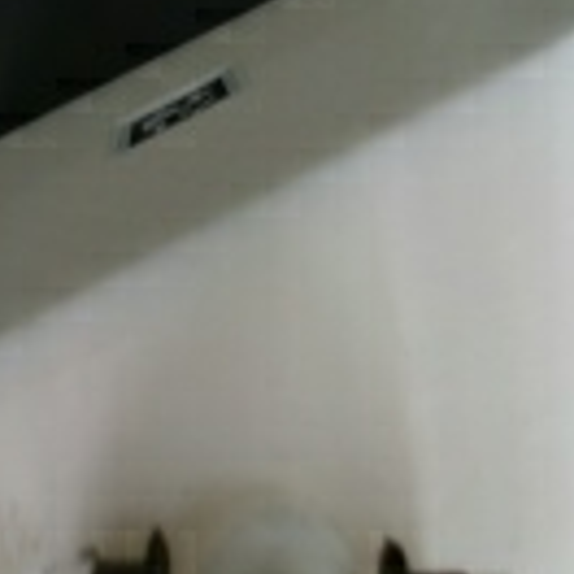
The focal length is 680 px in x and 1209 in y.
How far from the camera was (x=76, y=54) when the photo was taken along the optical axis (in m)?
0.200

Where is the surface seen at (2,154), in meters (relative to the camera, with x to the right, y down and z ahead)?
(-0.058, -0.015, 0.136)

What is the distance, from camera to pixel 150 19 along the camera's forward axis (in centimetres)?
20.3

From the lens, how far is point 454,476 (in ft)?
0.375

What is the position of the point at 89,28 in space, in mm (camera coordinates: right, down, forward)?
(-59, -43, 199)

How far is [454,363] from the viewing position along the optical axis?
11.1 cm

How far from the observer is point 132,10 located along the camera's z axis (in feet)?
0.660

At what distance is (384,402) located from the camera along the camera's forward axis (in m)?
0.110

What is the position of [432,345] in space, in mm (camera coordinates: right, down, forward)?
(23, 5, 109)

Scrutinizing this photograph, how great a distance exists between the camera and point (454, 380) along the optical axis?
0.111 meters

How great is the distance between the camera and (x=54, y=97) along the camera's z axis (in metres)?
0.200

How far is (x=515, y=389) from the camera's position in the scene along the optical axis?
4.48 inches
